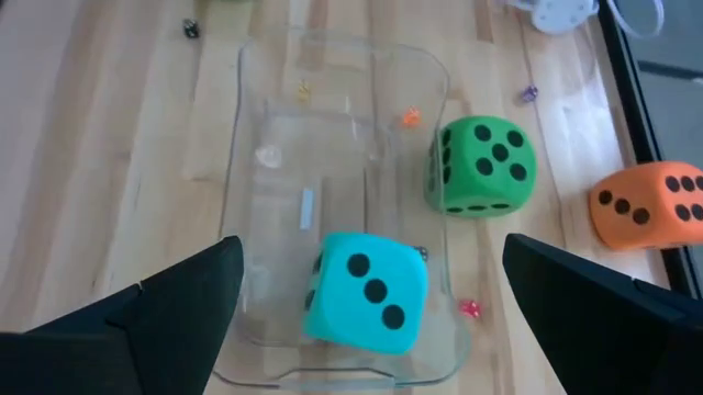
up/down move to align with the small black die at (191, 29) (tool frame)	3.5 inches up
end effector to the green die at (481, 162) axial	8.1 inches
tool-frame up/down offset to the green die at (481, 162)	1.0 inches down
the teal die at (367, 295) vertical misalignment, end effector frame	3.8 inches down
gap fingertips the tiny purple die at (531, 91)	16.6 inches
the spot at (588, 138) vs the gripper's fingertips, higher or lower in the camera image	higher
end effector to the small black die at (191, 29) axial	12.2 inches
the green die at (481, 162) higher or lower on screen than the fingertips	higher
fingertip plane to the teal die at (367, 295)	4.5 inches
